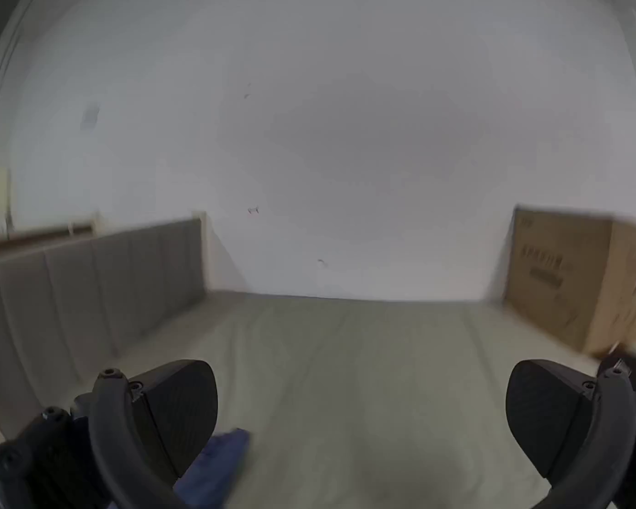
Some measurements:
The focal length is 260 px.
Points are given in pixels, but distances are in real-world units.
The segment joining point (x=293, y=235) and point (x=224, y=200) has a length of 14.7 inches.
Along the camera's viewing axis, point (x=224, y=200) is 46.3 inches out.
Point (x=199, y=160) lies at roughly 45.5 inches from the camera.
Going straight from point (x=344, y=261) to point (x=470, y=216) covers 24.3 inches.
